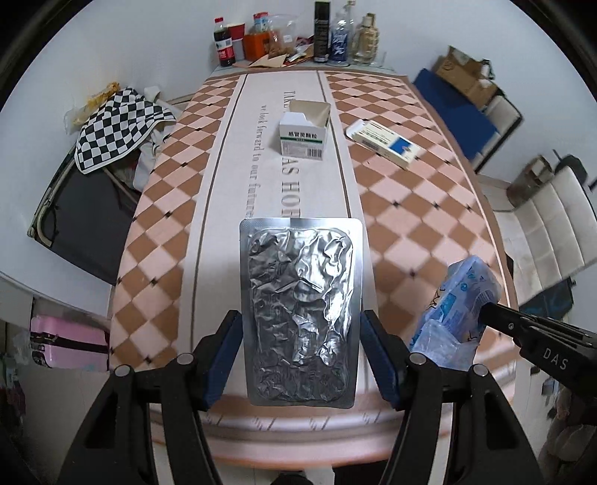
Q: Checking: how far is the spot at 113,281 from my camera right now? Use cm.
A: 90.0
Q: How far into the scene is the spot at 239,134, counting from the camera? Use cm.
A: 42.9
Q: How far off is the spot at 331,272 from whoever took this picture? Use cm.
A: 11.6
Q: Camera distance of the spot at 371,120? Use cm.
A: 42.8
Q: What depth would a depth sensor at the camera report for the spot at 425,85? Use cm.
A: 68.0
Q: What's the distance from my viewpoint to the spot at 220,141? Use cm.
A: 42.3
Q: The spot at 383,344: less than 20 cm from camera?
A: yep
Q: For the log: distance between the spot at 239,134 and the spot at 371,120? Use cm.
A: 28.7
